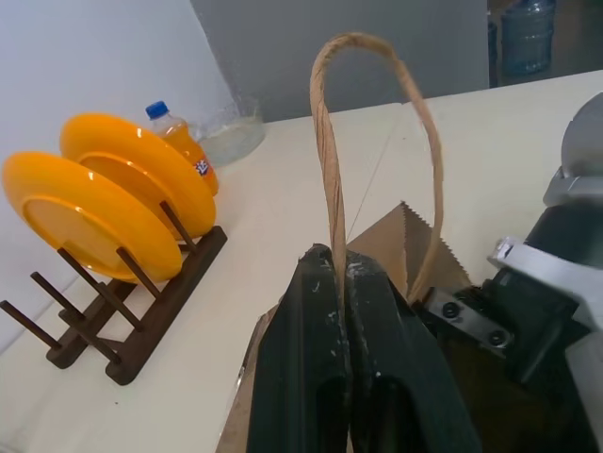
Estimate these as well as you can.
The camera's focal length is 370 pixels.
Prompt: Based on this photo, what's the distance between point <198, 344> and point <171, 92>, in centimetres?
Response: 50.9

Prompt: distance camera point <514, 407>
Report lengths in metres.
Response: 0.161

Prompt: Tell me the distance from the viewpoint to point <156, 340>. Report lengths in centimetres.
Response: 37.8

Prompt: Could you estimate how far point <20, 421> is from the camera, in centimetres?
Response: 36.2

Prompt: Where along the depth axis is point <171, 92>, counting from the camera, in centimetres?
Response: 68.7

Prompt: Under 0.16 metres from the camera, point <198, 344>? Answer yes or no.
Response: no

